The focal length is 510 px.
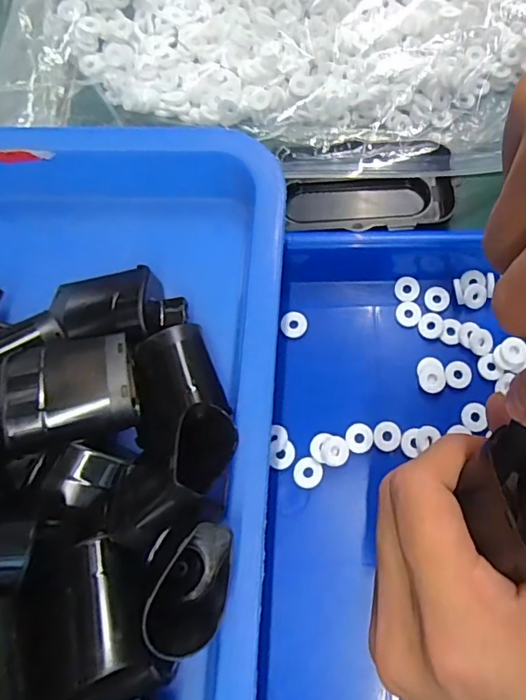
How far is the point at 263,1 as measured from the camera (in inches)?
11.96

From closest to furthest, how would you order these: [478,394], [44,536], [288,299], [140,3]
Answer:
1. [44,536]
2. [478,394]
3. [288,299]
4. [140,3]

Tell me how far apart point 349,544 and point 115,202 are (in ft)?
0.66

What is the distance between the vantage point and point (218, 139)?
23.5cm

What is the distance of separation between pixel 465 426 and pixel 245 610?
4.84 inches

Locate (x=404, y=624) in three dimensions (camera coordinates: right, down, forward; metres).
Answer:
(0.042, 0.076, 0.154)

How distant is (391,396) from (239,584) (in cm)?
10.7

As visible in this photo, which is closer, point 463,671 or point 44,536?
point 463,671

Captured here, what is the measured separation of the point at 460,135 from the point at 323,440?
189mm

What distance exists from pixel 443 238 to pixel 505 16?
0.16m

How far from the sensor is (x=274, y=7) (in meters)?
0.30

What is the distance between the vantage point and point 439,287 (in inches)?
10.22

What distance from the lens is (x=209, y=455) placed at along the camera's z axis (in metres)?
0.22

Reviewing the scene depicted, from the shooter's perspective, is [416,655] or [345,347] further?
[345,347]

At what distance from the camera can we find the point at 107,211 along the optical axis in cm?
27.0

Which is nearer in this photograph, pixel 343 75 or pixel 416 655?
pixel 416 655

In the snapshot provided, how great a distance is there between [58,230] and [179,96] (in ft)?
0.36

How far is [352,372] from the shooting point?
0.26 metres

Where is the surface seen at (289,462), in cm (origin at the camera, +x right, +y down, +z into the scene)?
(1.6, 5.1, 25.8)

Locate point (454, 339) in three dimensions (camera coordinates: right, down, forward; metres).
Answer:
(0.101, -0.006, 0.252)

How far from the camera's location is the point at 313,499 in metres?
0.25

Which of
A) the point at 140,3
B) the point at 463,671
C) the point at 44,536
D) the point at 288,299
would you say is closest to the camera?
the point at 463,671

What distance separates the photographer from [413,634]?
15.0cm
